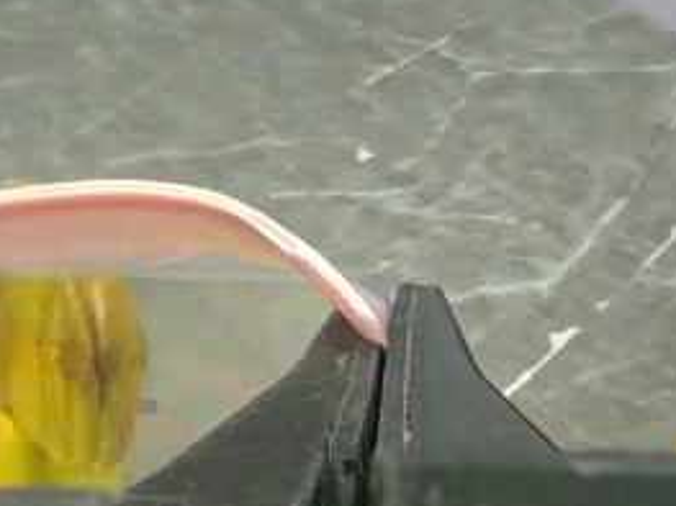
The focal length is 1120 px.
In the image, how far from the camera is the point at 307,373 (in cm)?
10.8

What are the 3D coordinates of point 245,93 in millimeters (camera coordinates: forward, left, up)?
(748, 60, 107)

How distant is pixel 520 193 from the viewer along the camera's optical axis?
0.708m

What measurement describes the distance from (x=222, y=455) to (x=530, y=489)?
58 mm

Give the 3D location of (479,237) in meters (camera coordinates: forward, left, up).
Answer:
(0.684, -0.088, 0.010)

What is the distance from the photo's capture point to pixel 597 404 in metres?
0.617

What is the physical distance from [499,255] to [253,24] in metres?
0.256

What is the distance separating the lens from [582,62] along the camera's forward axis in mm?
790

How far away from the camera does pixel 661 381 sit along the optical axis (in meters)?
0.627

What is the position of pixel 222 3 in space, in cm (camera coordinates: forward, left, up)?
(80.4, 8.2, 18.0)

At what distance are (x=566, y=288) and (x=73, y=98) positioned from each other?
33.9 centimetres

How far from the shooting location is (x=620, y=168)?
0.729 m

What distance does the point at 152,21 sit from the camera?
2.579ft

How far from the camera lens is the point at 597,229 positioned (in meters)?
0.693

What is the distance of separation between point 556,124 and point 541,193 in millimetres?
67

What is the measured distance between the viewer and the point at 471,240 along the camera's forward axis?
683 millimetres
